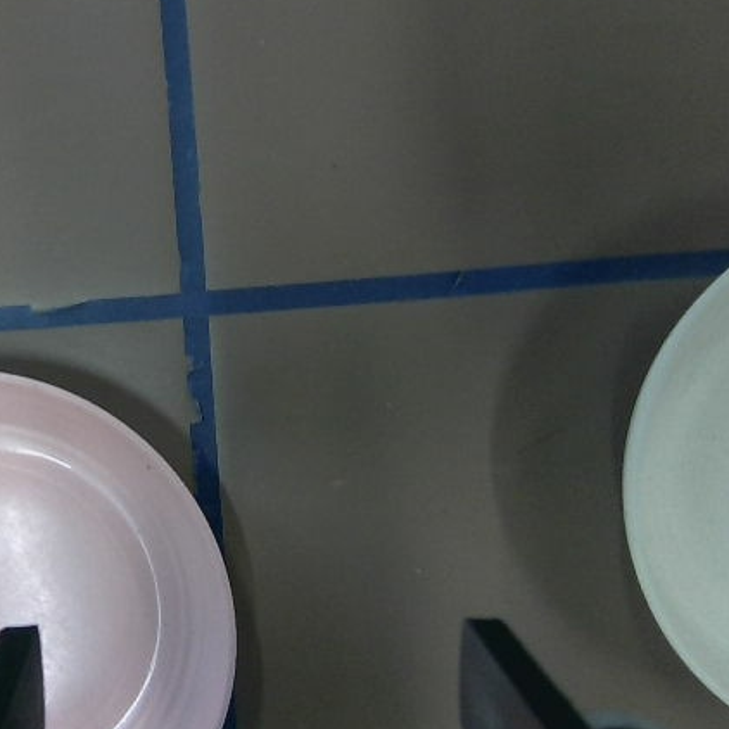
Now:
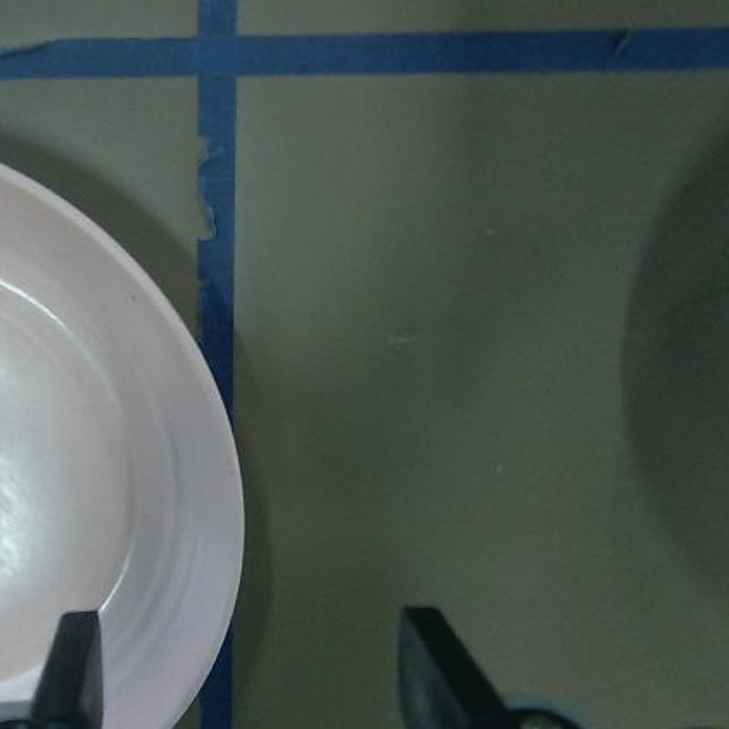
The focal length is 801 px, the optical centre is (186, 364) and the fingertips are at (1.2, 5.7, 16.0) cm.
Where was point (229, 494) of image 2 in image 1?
[223, 602]
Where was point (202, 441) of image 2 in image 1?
[202, 564]
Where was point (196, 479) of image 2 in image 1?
[199, 593]
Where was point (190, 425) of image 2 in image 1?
[193, 554]
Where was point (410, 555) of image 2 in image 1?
[361, 640]
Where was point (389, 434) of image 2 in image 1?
[336, 550]
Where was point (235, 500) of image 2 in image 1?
[228, 606]
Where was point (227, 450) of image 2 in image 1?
[219, 568]
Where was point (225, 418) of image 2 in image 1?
[216, 547]
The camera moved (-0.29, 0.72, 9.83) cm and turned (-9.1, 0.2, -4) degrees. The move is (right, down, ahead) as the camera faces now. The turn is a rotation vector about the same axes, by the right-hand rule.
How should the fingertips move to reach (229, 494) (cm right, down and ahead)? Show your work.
Match in image 1: (223, 602)
Lens distortion: small
With the camera's turn undone = (223, 602) rotated by (9.1, -0.2, 4) degrees = (207, 471)
Parallax in y = 471 - 494 = -23 px
Pixels from centre = 471 - 364 = 107 px
Depth = (focal length * move down - pixels from centre * move ahead) / parallax = (801 * 0.72 - 107 * 9.83) / (-23) = (576.72 - 1051.81) / (-23) = -475.09 / (-23) = 20.7 cm
Right of the camera = (x - centre x) * depth / focal length = (229 - 186) * 20.7 / 801 = 1.1 cm
Down from the camera = (y - centre y) * depth / focal length = (494 - 364) * 20.7 / 801 = 3.4 cm
From the fingertips = (right, down, depth) - fingertips = (1.1, 3.4, 20.7) - (1.2, 5.7, 16.0) = (-0.1, -2.3, 4.7) cm
Between the fingers? no
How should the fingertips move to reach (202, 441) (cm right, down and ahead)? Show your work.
Match in image 1: (202, 564)
Lens distortion: small
With the camera's turn undone = (202, 564) rotated by (9.1, -0.2, 4) degrees = (190, 434)
Parallax in x = 190 - 202 = -12 px
Pixels from centre = 190 - 186 = 4 px
Depth = (focal length * move right - pixels from centre * move ahead) / parallax = (801 * (-0.29) - 4 * 9.83) / (-12) = (-232.29 - 39.32) / (-12) = -271.61 / (-12) = 22.6 cm
Right of the camera = (x - centre x) * depth / focal length = (202 - 186) * 22.6 / 801 = 0.5 cm
Down from the camera = (y - centre y) * depth / focal length = (441 - 364) * 22.6 / 801 = 2.2 cm
From the fingertips = (right, down, depth) - fingertips = (0.5, 2.2, 22.6) - (1.2, 5.7, 16.0) = (-0.7, -3.5, 6.6) cm
Between the fingers? no
